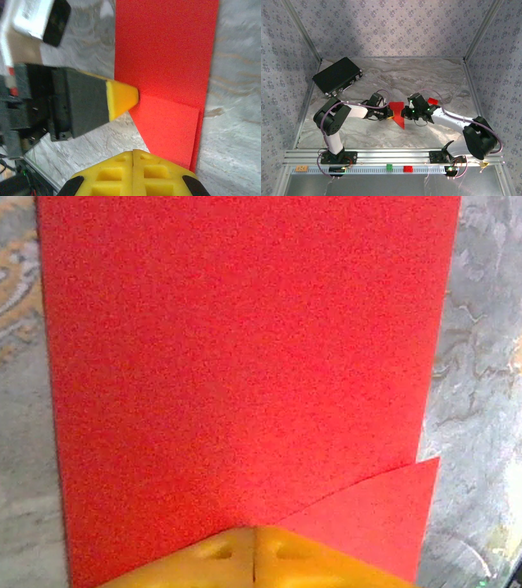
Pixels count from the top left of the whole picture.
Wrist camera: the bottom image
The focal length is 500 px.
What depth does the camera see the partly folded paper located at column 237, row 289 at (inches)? 2.9
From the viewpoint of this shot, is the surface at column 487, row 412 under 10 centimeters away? No.
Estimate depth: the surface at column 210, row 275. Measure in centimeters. 6.8
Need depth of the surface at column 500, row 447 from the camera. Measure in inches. 9.5
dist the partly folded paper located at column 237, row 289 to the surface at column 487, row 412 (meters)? 0.163
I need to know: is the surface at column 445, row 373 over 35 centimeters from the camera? No.
